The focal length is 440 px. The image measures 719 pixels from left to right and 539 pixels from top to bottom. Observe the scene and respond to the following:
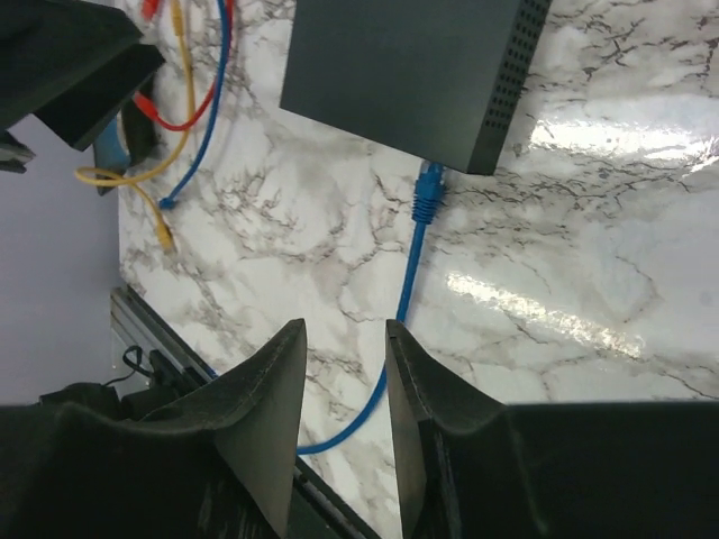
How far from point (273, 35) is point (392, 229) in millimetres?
190

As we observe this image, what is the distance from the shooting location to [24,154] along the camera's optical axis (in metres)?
0.222

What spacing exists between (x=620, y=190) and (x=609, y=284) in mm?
40

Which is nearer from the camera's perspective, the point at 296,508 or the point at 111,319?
the point at 296,508

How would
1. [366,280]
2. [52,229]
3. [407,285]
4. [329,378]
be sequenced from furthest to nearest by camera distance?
1. [52,229]
2. [329,378]
3. [366,280]
4. [407,285]

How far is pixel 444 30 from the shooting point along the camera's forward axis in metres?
0.202

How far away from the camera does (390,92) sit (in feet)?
0.750

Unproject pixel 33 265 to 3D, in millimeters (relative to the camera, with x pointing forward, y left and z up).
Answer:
(636, 481, 9)

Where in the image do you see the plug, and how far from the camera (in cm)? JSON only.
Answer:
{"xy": [428, 193], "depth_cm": 23.0}

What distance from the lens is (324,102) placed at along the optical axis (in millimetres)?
266

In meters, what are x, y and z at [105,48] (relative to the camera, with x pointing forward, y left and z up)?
(0.200, 0.118, 0.103)

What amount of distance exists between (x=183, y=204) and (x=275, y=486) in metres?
0.447

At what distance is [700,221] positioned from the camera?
163 mm

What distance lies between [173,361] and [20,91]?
0.430m

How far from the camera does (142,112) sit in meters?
0.496

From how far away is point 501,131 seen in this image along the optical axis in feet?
0.681

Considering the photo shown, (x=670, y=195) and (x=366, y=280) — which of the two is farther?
(x=366, y=280)

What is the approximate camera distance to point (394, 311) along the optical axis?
0.914ft
